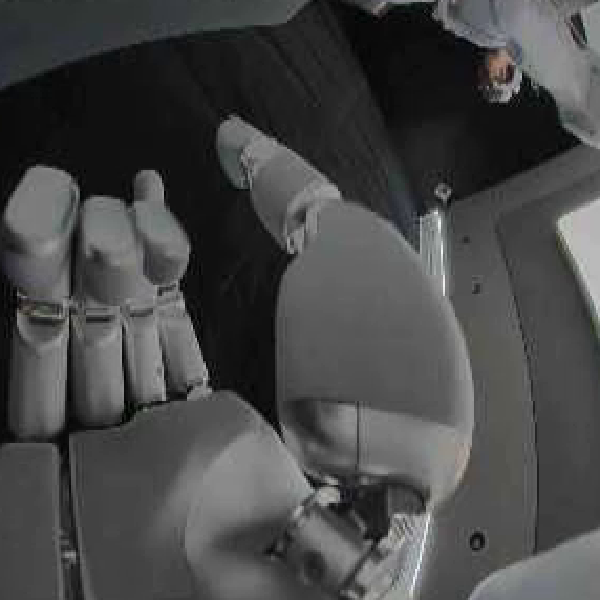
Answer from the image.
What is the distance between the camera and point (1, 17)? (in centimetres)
7.5 centimetres
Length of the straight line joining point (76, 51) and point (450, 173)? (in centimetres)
363.8 centimetres
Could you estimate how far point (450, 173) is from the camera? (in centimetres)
306.4 centimetres
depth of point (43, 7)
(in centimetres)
10.2 centimetres
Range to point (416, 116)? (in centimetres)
280.8 centimetres
